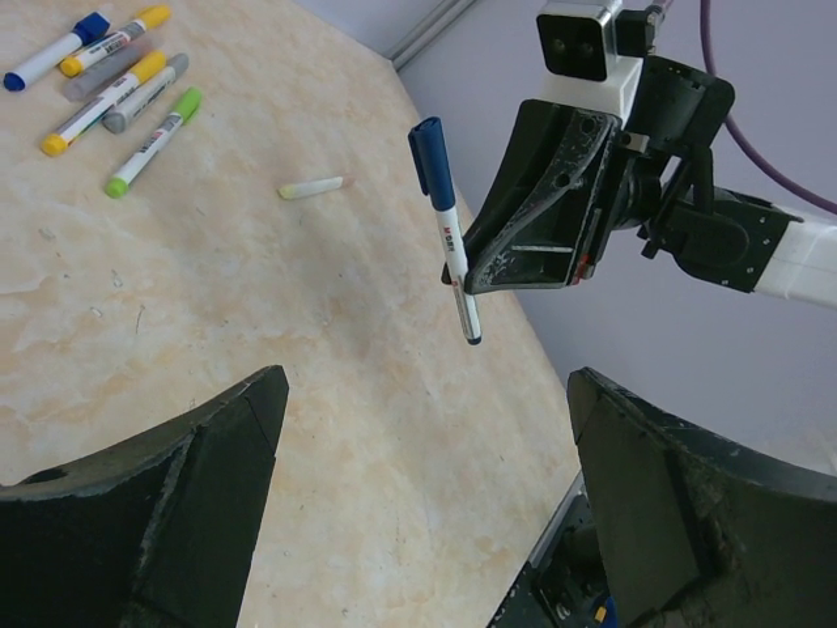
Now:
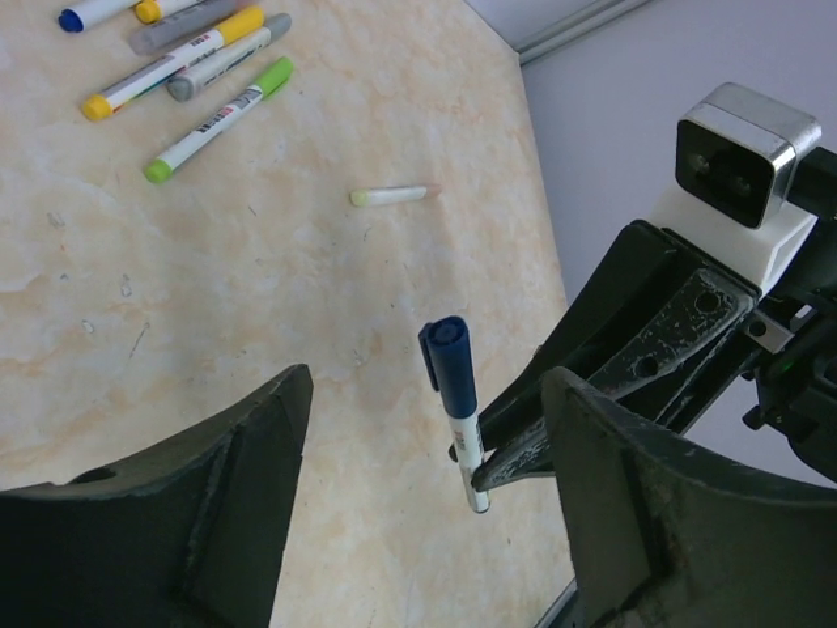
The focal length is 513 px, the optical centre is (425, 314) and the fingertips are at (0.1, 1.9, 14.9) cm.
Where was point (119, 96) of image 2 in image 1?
[69, 132]
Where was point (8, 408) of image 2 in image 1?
[53, 377]
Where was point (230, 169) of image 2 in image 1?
[173, 181]
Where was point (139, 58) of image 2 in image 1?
[73, 104]
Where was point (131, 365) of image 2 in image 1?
[139, 339]
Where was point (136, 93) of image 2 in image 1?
[81, 129]
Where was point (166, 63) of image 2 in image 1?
[98, 103]
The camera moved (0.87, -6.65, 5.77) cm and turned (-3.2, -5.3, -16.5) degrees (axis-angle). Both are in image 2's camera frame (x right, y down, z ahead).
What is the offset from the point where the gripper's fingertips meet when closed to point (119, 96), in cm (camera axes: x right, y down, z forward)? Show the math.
In image 1: (69, 132)
Lens distortion: small
With the camera's turn undone = (69, 132) rotated by (3.2, 5.3, 16.5) degrees = (193, 25)
Shift in x = 193 - 119 = 74 px
Pixels from centre = 193 - 425 = -232 px
Depth = (focal length × move right - pixels from centre × move ahead) / shift = (513 × 0.87 - (-232) × 5.77) / 74 = (446.31 - (-1338.64)) / 74 = 1784.95 / 74 = 24.1 cm
Right of the camera ≈ -14.5 cm
Down from the camera ≈ -10.5 cm
Offset = (right, down, depth) - fingertips = (-14.5, -10.5, 24.1) - (0.1, 1.9, 14.9) = (-14.6, -12.4, 9.2) cm
Between the fingers? no
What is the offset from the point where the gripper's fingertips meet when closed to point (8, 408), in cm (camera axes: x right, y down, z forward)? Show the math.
In image 1: (53, 377)
Lens distortion: small
With the camera's turn undone = (53, 377) rotated by (3.2, 5.3, 16.5) degrees = (122, 250)
Shift in y = 250 - 408 = -158 px
Pixels from centre = 250 - 314 = -64 px
Depth = (focal length × move down - pixels from centre × move ahead) / shift = (513 × (-6.65) - (-64) × 5.77) / (-158) = (-3411.45 - (-369.28)) / (-158) = -3042.17 / (-158) = 19.3 cm
Right of the camera ≈ -15.9 cm
Down from the camera ≈ 3.6 cm
Offset = (right, down, depth) - fingertips = (-15.9, 3.6, 19.3) - (0.1, 1.9, 14.9) = (-16.0, 1.7, 4.4) cm
Between the fingers? no
